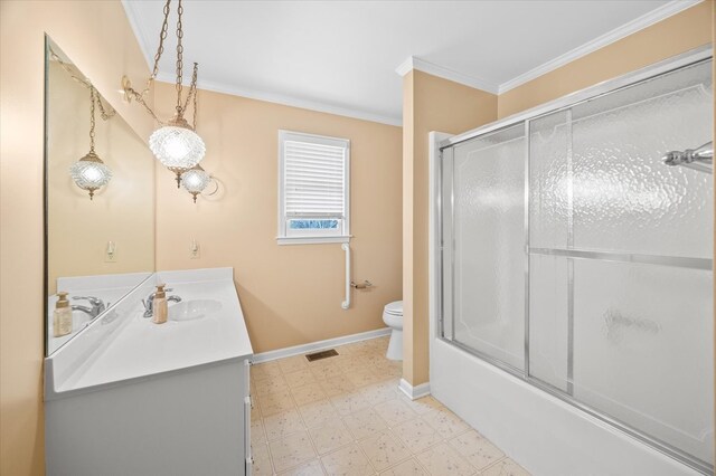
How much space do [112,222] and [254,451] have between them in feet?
4.60

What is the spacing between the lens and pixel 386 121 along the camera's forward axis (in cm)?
316

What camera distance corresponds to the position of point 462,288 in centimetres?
210

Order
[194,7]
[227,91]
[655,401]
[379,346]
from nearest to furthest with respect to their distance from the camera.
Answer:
[655,401] → [194,7] → [227,91] → [379,346]

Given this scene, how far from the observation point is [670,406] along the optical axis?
4.05 ft

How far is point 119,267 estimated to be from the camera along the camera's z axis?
1.46m

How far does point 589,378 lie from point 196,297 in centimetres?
232

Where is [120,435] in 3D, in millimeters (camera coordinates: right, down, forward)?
(-761, 632, 923)

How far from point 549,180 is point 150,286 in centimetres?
263

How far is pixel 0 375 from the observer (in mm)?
676

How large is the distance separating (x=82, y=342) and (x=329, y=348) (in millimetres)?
2080

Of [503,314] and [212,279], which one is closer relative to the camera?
[503,314]

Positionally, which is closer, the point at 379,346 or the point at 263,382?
the point at 263,382

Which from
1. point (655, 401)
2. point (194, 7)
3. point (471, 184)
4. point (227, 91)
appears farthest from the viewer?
point (227, 91)

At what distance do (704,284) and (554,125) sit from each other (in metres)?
0.96

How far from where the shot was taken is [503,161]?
1.91 m

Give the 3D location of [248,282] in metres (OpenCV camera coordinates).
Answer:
(-0.95, 0.39, 2.52)

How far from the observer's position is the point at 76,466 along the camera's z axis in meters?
0.88

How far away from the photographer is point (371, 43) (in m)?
1.90

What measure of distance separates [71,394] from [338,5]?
2044 mm

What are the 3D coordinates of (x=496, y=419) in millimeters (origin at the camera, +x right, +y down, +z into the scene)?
(783, 1030, 1634)

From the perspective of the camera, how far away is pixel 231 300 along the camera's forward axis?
1878 mm

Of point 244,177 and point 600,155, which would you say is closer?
point 600,155
